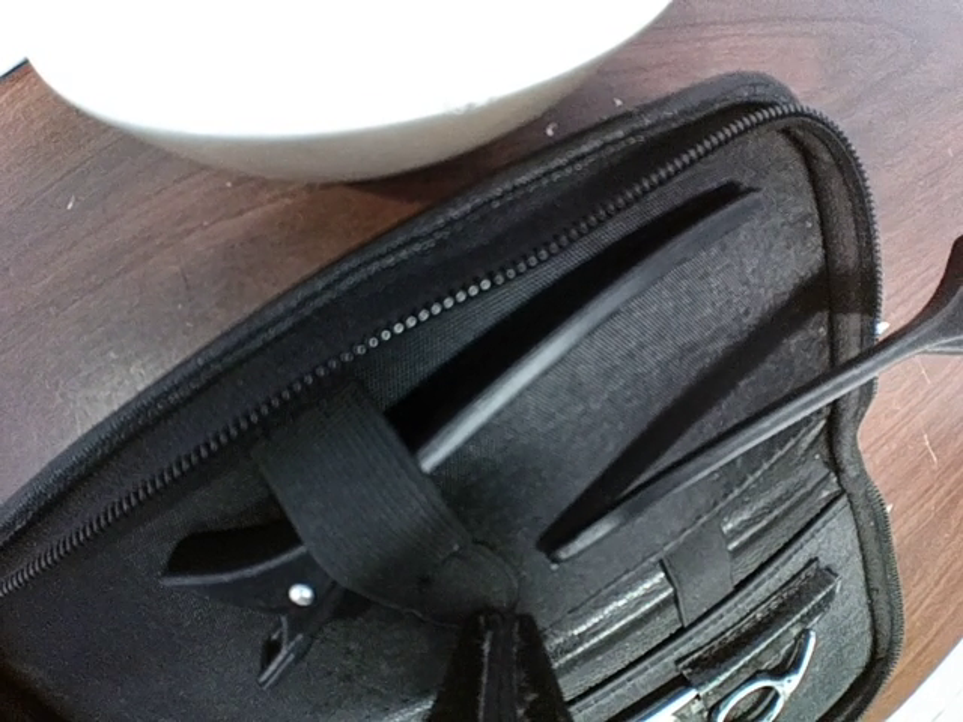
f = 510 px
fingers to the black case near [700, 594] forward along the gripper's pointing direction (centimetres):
2.0
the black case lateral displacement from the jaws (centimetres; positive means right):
+5.2
